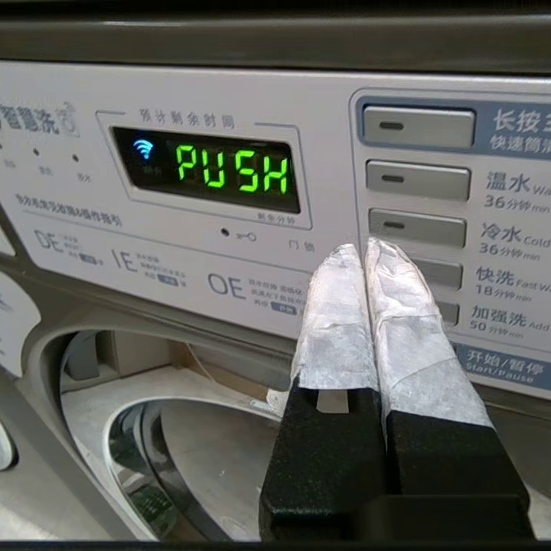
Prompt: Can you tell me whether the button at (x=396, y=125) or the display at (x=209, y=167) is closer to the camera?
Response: button

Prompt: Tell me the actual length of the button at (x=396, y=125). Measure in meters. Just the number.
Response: 0.029

